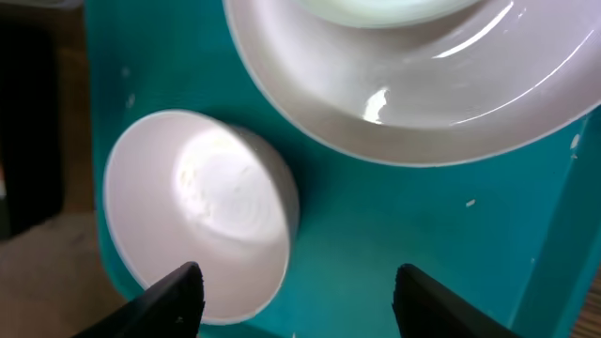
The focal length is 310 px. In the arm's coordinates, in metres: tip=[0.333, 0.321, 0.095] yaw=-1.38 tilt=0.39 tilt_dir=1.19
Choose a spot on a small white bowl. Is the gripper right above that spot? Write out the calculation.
Small white bowl: pixel (196, 211)
Going straight down, the gripper lands at: (350, 193)
Error right in the picture ≈ -0.111 m
Error up in the picture ≈ -0.024 m
Picture right, in the arm's axes = (cos(yaw), sin(yaw)) = (cos(-1.38), sin(-1.38)) = (0.190, -0.982)
Picture up, in the arm's axes = (-sin(yaw), cos(yaw)) = (0.982, 0.190)
Move = error right · picture right + error up · picture up = -0.111 · (0.190, -0.982) + (-0.024) · (0.982, 0.190) = (-0.045, 0.104) m
Goal = tip + move = (0.333, 0.321) + (-0.045, 0.104) = (0.288, 0.425) m
Distance to move = √((-0.045)² + 0.104²) = 0.113 m
Lined up (within 0.02 m)? 0.113 ≥ 0.02, so no
